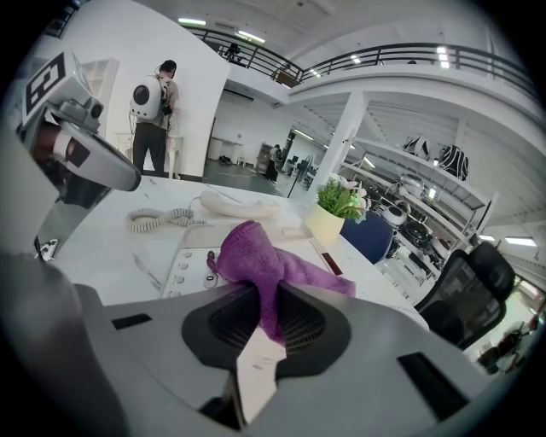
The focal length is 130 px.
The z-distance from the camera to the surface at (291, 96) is 2.93 meters.
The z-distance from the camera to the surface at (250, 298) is 0.08 meters.
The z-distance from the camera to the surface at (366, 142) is 1.42 meters.
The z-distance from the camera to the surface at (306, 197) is 2.29 meters.
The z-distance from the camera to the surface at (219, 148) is 4.14 meters.
